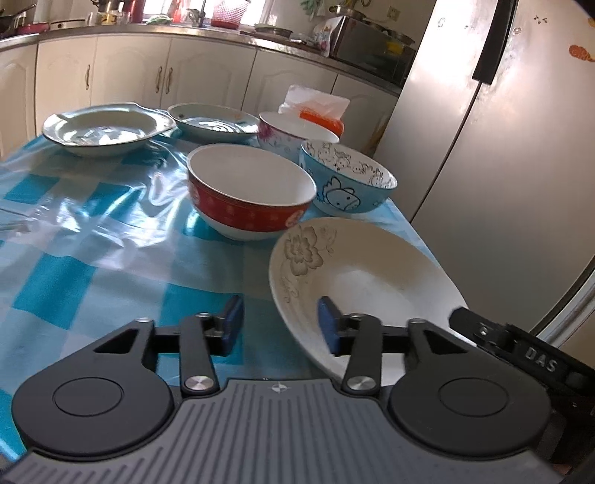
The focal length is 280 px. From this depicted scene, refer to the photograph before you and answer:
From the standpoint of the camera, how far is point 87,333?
12.6 centimetres

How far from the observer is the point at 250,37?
998mm

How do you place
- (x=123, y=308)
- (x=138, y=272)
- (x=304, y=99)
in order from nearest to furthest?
(x=123, y=308) → (x=138, y=272) → (x=304, y=99)

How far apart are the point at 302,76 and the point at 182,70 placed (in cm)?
54.5

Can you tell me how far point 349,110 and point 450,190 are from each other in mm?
851

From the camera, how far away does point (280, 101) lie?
4.003ft

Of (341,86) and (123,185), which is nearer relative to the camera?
(123,185)

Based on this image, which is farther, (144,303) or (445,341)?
(144,303)

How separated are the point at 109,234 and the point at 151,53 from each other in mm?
1228

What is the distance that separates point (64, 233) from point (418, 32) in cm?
196.4

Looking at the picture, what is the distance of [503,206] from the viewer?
0.464 meters

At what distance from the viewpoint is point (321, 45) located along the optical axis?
1188 millimetres

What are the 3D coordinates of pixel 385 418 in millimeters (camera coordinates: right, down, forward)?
(20, 37, 50)

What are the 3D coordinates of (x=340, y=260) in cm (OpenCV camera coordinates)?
(4.1, 1.4, 23.2)

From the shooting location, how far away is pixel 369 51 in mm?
1185

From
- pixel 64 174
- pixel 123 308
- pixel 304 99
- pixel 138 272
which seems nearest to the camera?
pixel 123 308

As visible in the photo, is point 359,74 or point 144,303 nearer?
point 144,303

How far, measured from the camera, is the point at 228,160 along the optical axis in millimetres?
253

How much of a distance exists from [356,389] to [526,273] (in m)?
0.546

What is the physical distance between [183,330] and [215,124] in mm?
438

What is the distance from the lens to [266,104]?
3.989ft

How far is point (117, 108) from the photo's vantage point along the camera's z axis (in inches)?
13.14

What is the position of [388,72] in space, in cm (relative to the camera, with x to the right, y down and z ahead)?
(51.8, -90.0, 125.5)
